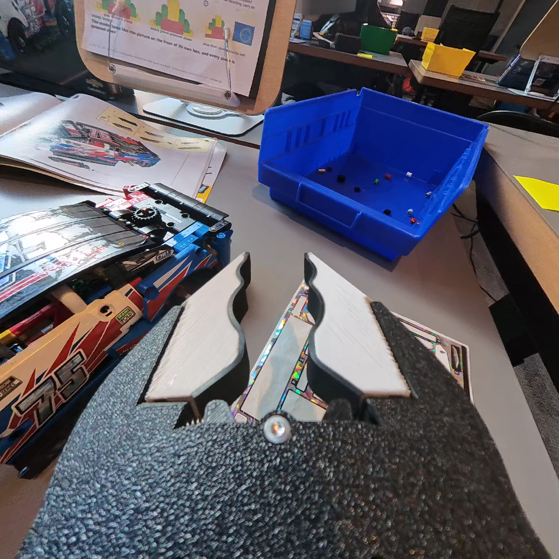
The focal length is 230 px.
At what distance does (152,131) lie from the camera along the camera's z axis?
0.401 metres

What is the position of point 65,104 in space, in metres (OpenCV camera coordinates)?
(-0.315, -0.257, 0.345)

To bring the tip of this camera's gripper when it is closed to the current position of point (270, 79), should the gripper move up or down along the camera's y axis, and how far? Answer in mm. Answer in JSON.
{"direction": "up", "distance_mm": 306}

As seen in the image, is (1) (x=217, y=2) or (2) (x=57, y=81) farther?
(2) (x=57, y=81)

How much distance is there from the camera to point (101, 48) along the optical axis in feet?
1.240

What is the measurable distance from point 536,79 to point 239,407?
6.597 feet

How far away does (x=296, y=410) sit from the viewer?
16.1 centimetres

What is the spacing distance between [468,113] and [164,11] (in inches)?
61.64

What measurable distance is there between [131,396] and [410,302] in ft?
0.815

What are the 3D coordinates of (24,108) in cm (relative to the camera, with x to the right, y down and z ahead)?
(-36.5, -24.5, 33.6)

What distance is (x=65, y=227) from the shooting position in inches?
6.02

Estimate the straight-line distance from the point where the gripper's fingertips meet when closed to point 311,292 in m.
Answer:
0.054

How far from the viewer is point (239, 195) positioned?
32.8cm

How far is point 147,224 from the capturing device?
18.9 cm

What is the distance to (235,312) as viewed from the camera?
0.324 feet

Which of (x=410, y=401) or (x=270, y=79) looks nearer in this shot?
(x=410, y=401)

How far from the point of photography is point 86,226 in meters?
0.159

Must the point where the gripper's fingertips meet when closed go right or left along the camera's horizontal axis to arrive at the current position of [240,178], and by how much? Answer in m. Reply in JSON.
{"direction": "left", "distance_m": 0.059}

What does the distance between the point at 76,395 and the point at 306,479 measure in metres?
0.162

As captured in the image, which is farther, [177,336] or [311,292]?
[311,292]

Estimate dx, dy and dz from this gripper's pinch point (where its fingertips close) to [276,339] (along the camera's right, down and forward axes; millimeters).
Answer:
(-2, 63, 41)

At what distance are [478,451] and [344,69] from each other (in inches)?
69.85

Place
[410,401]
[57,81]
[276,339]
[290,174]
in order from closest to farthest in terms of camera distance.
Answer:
[410,401]
[276,339]
[290,174]
[57,81]

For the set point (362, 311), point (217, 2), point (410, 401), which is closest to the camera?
point (410, 401)

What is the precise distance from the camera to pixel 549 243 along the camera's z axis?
0.679 ft

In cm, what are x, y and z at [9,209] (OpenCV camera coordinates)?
(-28.9, -7.5, 25.1)

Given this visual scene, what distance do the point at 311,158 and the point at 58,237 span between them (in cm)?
34.0
